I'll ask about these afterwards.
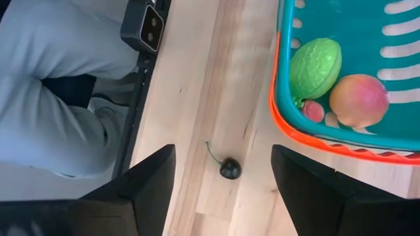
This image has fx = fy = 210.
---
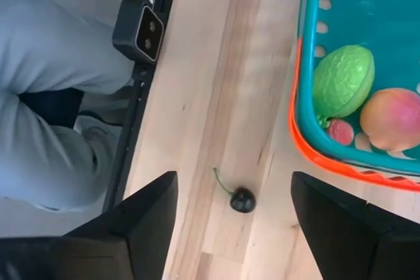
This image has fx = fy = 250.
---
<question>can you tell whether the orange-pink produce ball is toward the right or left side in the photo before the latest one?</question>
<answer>Right.</answer>
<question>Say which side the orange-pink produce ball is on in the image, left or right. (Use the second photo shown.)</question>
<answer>Right.</answer>
